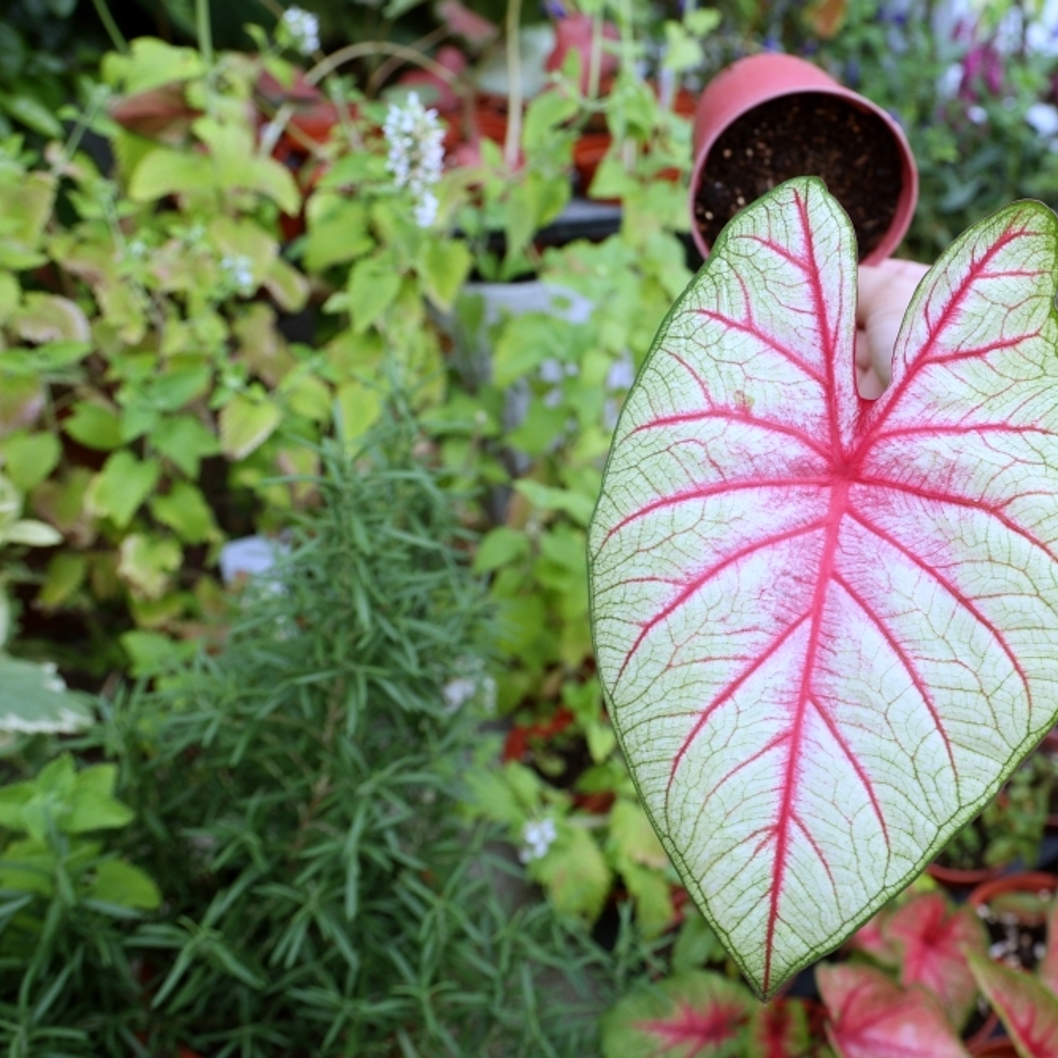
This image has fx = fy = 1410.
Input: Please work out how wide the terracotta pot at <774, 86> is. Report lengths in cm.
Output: 9.5 cm
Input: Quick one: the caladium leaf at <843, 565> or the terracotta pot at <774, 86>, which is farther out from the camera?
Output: the terracotta pot
